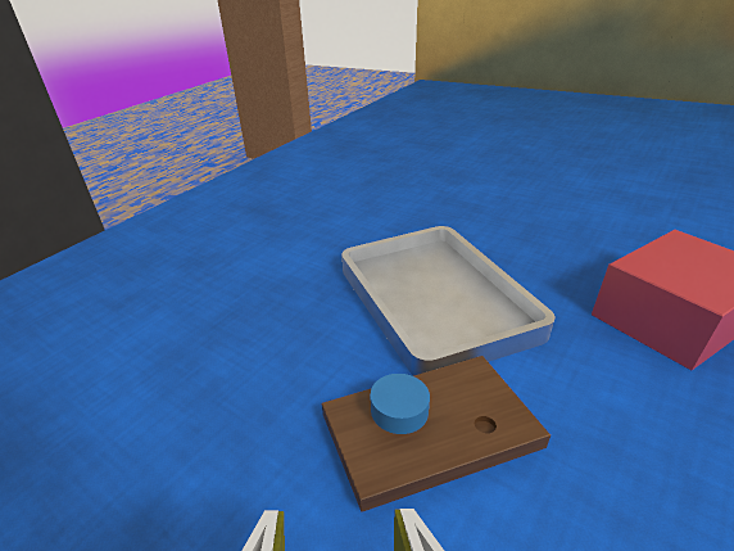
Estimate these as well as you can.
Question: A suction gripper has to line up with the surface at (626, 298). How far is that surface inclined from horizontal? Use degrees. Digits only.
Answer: 90

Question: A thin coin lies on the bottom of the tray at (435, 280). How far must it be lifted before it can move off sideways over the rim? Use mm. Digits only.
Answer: 12

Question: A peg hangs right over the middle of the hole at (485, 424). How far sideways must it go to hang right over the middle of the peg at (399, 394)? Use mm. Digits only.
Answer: 48

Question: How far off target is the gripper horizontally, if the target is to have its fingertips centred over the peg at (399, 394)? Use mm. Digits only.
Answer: 122

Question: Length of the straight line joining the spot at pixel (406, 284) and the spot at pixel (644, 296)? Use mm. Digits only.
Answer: 161

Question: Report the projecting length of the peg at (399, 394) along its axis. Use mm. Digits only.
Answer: 14

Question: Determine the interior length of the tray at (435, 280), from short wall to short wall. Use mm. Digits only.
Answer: 140

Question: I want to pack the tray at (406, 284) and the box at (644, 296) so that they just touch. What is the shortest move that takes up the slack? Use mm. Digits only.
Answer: 39

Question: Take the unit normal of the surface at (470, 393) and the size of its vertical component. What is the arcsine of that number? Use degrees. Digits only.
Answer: 90

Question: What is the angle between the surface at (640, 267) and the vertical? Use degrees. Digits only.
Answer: 90

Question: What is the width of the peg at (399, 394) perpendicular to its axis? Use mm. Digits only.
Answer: 33

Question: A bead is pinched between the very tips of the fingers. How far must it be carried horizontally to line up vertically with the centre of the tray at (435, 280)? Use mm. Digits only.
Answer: 248

